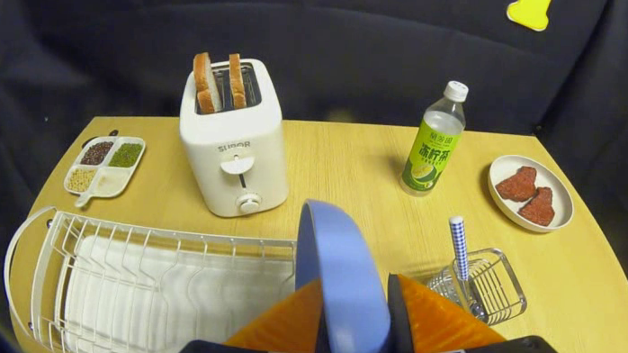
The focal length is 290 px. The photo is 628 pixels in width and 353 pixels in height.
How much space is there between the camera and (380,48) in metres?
0.517

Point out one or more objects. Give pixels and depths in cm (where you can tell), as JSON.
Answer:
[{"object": "blue plate", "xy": [342, 293]}, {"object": "white toaster", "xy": [236, 149], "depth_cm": 31.0}, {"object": "divided snack tray", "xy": [105, 165]}, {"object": "spoon", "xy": [459, 247], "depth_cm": 25.1}, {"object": "green drink bottle", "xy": [432, 138], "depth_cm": 36.0}, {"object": "wooden table", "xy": [359, 176], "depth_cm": 47.6}]

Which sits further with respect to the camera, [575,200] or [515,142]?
[515,142]

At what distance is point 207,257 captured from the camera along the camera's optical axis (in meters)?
0.349

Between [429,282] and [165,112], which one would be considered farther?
[165,112]

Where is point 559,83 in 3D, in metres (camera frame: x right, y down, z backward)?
(0.737, -0.324, -0.624)

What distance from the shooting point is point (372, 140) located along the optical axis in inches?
21.63

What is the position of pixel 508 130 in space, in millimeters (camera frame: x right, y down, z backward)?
(597, -161, -756)

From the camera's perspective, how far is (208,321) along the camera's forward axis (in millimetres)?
286

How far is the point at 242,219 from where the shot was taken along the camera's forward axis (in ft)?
1.323

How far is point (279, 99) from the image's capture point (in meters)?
0.594

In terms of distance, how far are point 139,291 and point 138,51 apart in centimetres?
49.0

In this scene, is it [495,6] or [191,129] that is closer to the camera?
[191,129]

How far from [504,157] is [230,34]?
586mm

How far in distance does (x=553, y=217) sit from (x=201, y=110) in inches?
23.42

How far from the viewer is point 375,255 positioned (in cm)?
36.9

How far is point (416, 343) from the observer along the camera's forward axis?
0.256 feet

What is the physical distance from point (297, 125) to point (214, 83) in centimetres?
23.8
